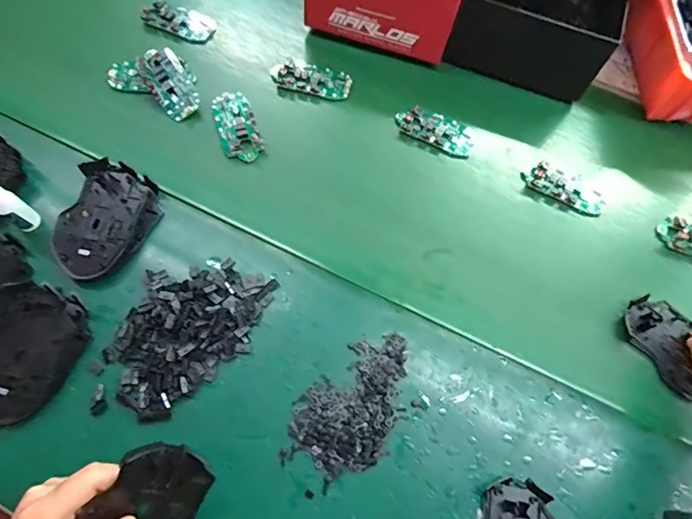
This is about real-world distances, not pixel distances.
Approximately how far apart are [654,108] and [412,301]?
40.0cm

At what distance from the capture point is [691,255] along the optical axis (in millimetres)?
480

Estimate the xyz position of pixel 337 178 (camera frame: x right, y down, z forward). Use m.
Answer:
(-0.010, -0.093, 0.502)

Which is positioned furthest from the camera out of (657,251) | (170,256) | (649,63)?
(649,63)

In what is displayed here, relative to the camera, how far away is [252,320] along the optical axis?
41.6 centimetres

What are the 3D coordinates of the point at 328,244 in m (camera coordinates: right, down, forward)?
(-0.018, -0.016, 0.466)

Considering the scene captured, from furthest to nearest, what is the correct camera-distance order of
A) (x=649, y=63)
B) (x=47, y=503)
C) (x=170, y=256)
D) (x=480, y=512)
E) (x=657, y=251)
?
1. (x=649, y=63)
2. (x=657, y=251)
3. (x=170, y=256)
4. (x=480, y=512)
5. (x=47, y=503)

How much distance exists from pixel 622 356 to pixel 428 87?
0.37 m

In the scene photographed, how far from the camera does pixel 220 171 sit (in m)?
0.49

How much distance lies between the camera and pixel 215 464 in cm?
37.4

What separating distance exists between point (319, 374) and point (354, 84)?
360 millimetres

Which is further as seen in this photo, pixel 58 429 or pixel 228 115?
pixel 228 115

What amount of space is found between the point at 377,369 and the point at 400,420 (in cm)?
4.9

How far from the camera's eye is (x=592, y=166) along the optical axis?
528mm

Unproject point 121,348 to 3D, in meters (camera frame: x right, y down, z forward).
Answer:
(-0.204, 0.081, 0.398)

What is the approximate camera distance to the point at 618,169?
54.5 centimetres

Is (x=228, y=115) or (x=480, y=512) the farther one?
(x=228, y=115)

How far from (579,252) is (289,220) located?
0.32 metres

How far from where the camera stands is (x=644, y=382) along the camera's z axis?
42.2cm

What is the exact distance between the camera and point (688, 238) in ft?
1.57

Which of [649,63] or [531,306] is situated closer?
[531,306]

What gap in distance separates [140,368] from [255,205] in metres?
0.20

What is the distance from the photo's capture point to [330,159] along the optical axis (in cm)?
51.2
